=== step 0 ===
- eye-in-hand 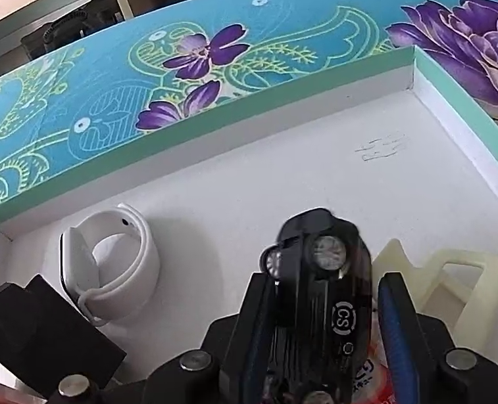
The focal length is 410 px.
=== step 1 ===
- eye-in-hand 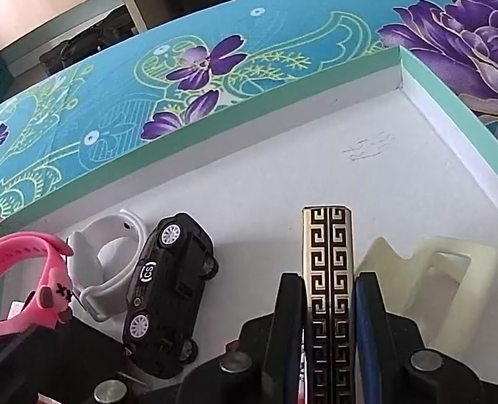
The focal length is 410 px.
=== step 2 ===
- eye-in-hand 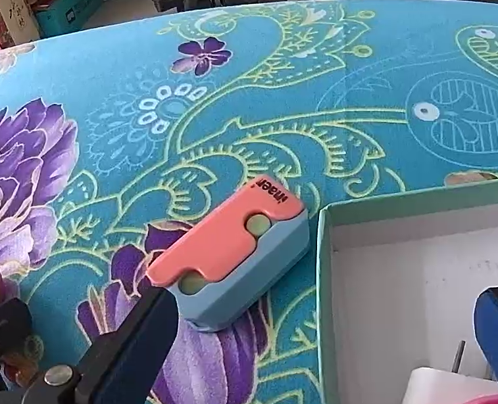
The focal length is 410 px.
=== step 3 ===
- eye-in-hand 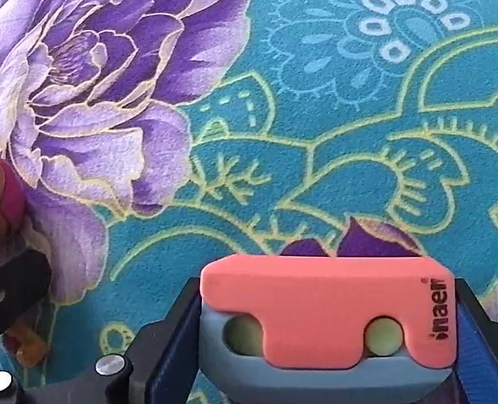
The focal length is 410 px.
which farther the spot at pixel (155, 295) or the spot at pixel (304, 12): spot at pixel (304, 12)
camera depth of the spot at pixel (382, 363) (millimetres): 93
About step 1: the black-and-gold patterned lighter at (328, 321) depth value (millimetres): 107
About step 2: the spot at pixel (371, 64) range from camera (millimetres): 235
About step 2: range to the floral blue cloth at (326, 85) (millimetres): 232
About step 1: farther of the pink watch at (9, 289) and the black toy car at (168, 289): pink watch
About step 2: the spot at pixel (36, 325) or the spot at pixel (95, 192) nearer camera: spot at pixel (36, 325)
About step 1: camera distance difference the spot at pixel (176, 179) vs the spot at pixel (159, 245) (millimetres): 68
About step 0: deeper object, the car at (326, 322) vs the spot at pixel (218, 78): spot at pixel (218, 78)
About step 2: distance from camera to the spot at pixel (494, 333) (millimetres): 88
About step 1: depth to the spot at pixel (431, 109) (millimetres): 202
